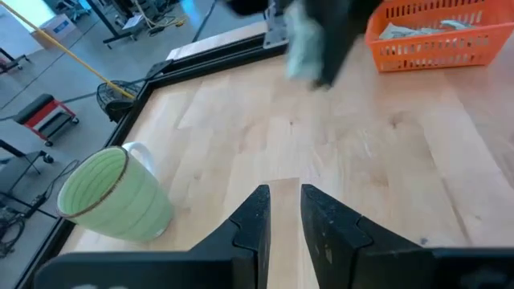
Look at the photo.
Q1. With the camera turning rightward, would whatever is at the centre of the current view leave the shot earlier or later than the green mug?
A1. Later

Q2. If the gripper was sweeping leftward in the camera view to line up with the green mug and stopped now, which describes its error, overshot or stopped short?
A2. Stopped short

